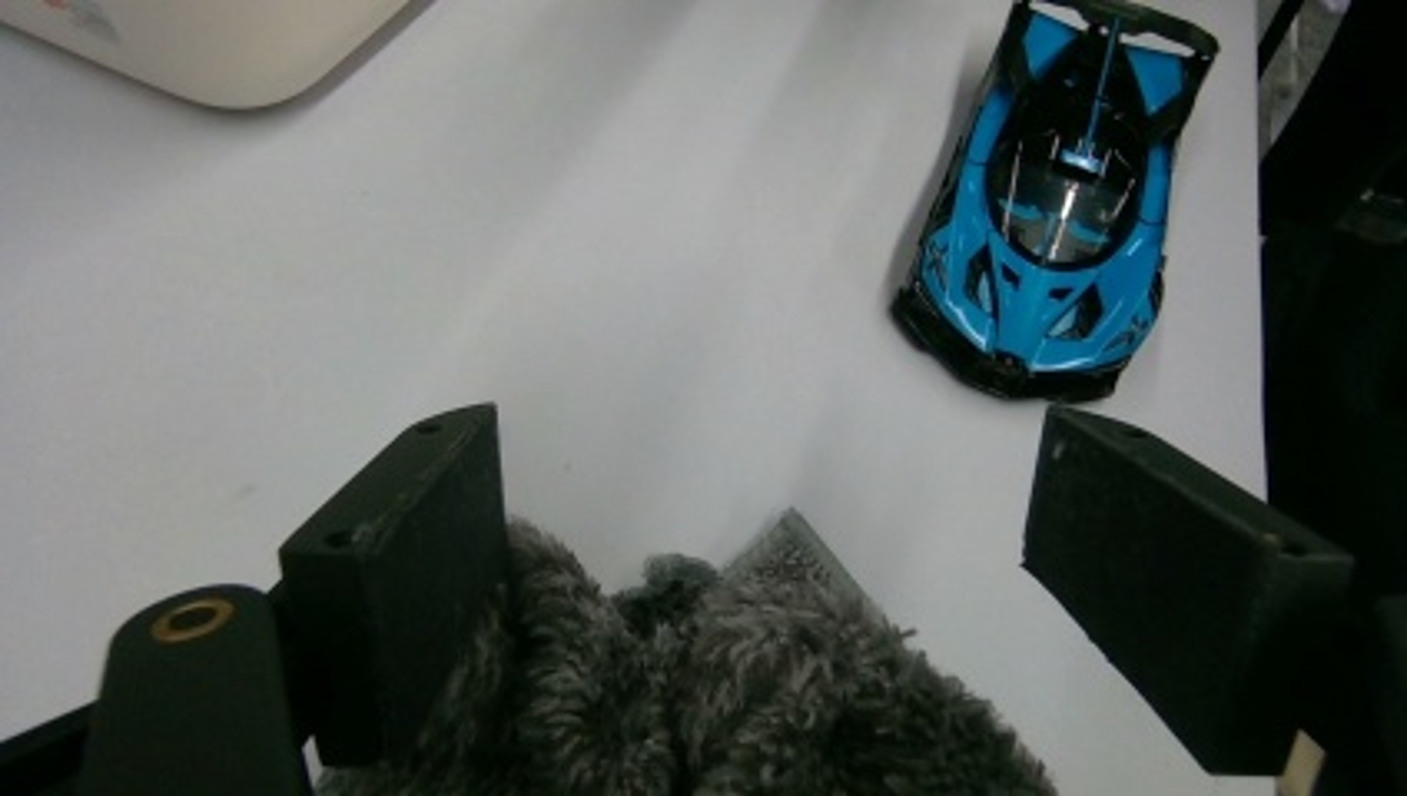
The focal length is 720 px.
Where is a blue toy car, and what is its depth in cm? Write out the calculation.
Position in the image: (1027, 300)
Opposite edges: (953, 152), (1162, 236)
Span in pixels = √((1162 − 953)² + (236 − 152)²) = 225 px
Real span ≈ 6.5 cm
Depth = focal length × real span ÷ span in pixels = 720 × 6.5 ÷ 225 = 20.8 cm
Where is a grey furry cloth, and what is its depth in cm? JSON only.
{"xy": [598, 694], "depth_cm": 9.0}
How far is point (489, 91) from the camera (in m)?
0.254
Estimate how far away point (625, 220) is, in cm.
23.1
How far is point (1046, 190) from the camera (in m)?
0.211
